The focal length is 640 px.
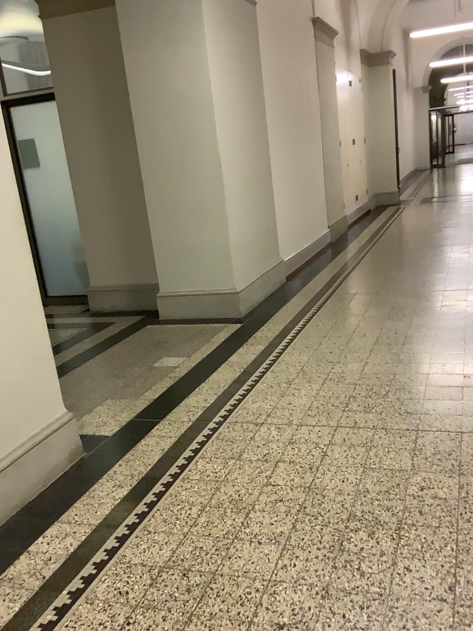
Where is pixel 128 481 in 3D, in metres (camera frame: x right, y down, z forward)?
(-0.50, 0.76, 2.92)

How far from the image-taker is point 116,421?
3619 millimetres

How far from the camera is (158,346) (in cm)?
499

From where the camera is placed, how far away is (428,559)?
2.14 metres

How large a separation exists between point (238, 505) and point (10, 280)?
1396mm

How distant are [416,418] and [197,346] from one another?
206 cm

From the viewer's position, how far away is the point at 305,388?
379 cm

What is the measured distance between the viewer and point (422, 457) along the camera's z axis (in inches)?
111

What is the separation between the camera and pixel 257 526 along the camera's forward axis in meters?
2.45

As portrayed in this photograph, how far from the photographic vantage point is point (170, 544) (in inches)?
94.6

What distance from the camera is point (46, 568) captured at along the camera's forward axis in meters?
2.34

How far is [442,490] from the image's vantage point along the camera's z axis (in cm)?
254

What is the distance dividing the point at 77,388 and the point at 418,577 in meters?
2.71

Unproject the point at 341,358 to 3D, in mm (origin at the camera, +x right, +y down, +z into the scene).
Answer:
(697, 289, 4227)

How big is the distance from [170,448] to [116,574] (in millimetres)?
993

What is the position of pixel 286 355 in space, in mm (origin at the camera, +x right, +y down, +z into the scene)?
(351, 280, 4409)
